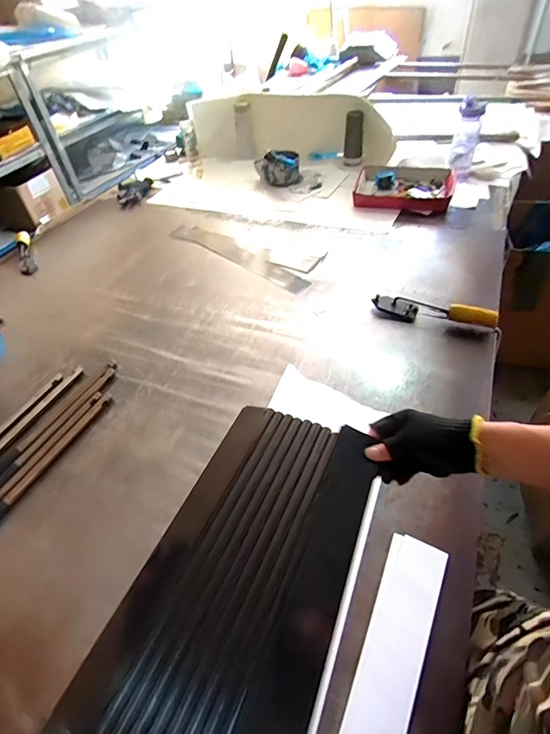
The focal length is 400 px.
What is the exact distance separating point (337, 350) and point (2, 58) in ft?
6.747

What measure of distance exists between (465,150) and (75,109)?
211.5 cm

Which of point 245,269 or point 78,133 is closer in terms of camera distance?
point 245,269

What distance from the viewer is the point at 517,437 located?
1.458 feet

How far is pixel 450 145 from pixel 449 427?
165.1 centimetres

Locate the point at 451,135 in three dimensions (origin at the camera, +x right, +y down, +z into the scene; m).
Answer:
(0.703, -0.923, 1.578)

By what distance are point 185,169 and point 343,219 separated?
32.03 inches

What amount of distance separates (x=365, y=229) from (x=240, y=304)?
53.6 centimetres

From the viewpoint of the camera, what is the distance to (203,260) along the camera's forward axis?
1198 millimetres

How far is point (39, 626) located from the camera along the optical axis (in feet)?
1.854

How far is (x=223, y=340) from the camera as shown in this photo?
3.069 ft

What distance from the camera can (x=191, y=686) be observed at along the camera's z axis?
55.6cm

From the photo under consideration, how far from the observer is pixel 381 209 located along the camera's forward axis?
4.335 ft

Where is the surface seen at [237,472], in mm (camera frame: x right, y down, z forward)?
(-68, 190, 710)

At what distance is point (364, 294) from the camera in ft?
3.331

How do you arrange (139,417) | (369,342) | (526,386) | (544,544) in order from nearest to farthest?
(139,417), (369,342), (544,544), (526,386)

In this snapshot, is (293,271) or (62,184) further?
(62,184)

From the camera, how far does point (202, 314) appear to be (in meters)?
1.017

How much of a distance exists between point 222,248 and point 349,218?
432 millimetres

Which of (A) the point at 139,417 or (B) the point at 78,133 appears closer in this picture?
(A) the point at 139,417

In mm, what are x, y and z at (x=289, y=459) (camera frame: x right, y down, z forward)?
(26, 169, 725)

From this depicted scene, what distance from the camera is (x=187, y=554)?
0.632m

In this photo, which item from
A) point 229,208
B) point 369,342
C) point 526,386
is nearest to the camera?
point 369,342
